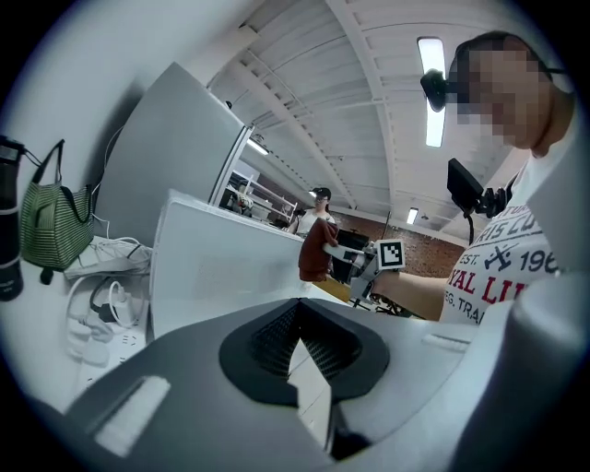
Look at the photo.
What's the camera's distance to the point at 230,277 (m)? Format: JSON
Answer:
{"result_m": 0.24}
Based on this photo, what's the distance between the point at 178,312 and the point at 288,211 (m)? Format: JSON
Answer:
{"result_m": 4.51}
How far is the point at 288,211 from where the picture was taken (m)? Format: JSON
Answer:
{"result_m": 4.59}
